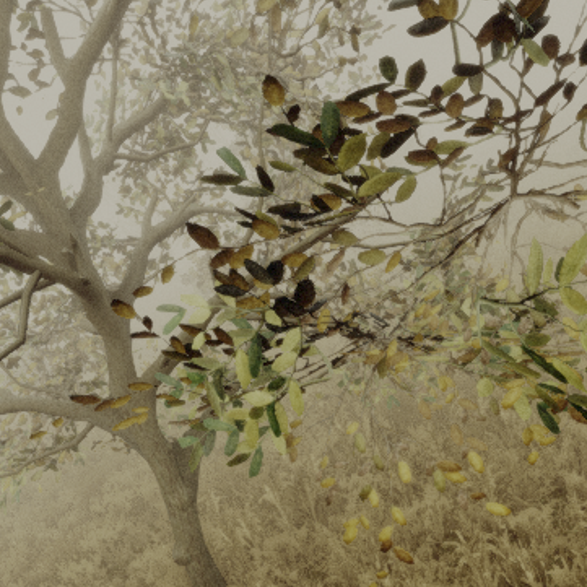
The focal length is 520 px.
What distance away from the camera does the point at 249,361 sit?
1.57 meters

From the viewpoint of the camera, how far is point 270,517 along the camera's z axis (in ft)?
18.3

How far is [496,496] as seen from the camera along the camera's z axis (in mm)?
4648

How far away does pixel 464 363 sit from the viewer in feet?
6.76

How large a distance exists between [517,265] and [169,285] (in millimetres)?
27347

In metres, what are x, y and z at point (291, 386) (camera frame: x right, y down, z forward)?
(-0.01, 0.30, 1.63)

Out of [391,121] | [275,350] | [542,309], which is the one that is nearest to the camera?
[542,309]

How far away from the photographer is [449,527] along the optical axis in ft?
16.4

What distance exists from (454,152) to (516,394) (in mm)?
815

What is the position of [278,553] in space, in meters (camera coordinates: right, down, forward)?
(-0.15, 2.54, 4.75)

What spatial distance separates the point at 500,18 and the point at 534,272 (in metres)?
0.61

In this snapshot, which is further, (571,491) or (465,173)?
(465,173)

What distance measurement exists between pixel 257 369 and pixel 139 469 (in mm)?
7310

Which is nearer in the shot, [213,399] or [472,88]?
[213,399]

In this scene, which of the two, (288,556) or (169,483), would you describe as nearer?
(169,483)

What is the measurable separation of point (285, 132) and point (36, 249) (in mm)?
3031

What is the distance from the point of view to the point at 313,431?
23.5 ft

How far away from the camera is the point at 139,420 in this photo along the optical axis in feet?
6.90

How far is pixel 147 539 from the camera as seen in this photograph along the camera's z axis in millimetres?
6345

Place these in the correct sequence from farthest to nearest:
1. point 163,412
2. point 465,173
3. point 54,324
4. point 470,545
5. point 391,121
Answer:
point 465,173 > point 163,412 > point 54,324 > point 470,545 > point 391,121

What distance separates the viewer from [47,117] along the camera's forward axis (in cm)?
450

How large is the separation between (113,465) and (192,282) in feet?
32.7

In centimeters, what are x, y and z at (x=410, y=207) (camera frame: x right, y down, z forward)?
(483, -345, 2405)
